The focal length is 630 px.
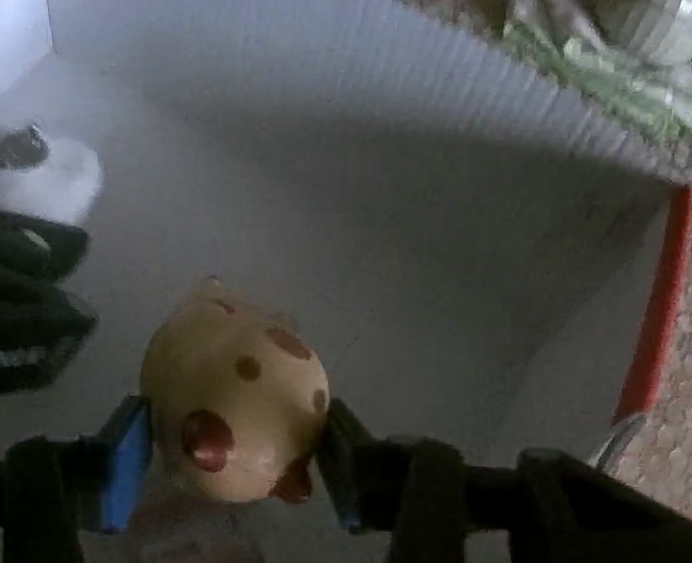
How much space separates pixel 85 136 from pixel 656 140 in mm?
330

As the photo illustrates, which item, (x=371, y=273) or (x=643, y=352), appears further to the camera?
(x=371, y=273)

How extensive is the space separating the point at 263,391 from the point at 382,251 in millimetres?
150

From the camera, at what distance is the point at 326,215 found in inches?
10.53

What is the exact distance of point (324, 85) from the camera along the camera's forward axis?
22.4cm

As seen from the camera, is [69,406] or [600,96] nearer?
[69,406]

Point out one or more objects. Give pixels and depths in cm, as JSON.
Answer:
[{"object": "spotted yellow plush", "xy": [244, 389], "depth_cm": 12.2}]

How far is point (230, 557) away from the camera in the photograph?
0.194 metres

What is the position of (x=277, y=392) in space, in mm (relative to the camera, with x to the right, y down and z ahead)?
(-13, 22, 123)

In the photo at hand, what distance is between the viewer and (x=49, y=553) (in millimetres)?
60

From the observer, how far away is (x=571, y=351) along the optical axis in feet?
0.679

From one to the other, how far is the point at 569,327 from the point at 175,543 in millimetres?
160

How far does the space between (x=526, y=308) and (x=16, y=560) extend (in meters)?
0.223

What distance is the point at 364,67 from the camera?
0.210 m

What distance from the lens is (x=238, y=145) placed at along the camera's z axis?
0.269 meters

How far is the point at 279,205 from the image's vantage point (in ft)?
0.871

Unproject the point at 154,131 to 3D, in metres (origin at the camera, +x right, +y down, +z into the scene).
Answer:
(-0.084, -0.067, 0.270)

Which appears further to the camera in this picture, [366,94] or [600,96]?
[600,96]
